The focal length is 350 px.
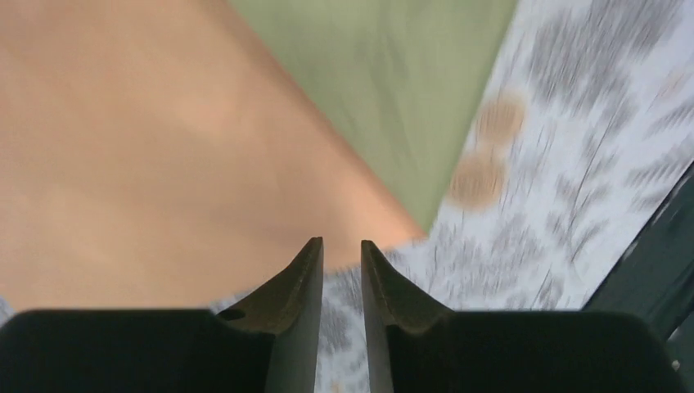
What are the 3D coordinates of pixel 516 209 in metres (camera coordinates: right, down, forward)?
(0.110, 0.006, 0.229)

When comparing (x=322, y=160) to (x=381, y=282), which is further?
(x=322, y=160)

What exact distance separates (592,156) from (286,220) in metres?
0.200

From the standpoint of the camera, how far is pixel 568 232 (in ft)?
0.758

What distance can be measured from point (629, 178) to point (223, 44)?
258 millimetres

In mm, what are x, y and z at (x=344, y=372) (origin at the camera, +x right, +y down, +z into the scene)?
(-3, 153, 310)

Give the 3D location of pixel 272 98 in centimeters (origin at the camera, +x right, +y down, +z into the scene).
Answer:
(-4.7, -6.3, 21.7)

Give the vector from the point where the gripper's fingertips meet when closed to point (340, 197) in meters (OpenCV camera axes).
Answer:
(-0.003, -0.020, 0.090)

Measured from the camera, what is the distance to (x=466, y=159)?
0.719ft

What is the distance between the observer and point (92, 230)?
0.279m

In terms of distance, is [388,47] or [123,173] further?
[123,173]

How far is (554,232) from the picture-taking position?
232 mm

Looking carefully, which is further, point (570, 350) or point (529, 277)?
point (529, 277)

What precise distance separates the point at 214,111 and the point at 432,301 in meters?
0.194

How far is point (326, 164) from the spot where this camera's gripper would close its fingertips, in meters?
0.092

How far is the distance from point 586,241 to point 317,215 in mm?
181

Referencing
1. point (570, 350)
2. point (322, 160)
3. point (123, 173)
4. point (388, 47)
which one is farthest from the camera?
point (123, 173)

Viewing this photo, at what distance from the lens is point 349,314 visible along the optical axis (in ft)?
0.925

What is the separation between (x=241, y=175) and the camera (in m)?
0.241

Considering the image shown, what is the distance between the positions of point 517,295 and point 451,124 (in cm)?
13.8

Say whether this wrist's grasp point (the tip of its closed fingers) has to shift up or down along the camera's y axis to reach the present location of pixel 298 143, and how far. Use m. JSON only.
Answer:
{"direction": "up", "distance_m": 0.055}

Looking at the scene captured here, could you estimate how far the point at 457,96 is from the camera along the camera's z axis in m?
0.203

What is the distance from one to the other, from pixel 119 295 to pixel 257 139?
20.3cm

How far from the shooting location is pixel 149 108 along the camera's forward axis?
229mm

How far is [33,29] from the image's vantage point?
218 millimetres

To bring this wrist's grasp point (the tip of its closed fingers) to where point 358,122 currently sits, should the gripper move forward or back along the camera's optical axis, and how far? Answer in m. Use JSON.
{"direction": "forward", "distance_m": 0.067}

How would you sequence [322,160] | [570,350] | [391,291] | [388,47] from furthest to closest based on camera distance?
[322,160] > [388,47] > [391,291] > [570,350]
